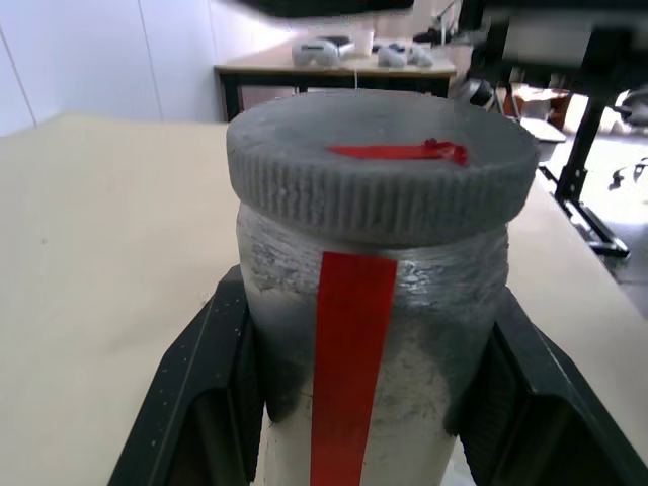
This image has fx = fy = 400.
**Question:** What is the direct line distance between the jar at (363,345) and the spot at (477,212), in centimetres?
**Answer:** 2.4 cm

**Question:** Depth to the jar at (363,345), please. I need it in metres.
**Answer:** 0.057 m

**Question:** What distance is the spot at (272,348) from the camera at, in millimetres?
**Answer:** 64 mm

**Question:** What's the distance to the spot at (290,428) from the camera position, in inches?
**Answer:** 2.8 in

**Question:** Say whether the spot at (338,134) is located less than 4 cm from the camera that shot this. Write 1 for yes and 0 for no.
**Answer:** 0

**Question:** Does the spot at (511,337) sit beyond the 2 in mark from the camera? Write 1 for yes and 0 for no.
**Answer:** 1

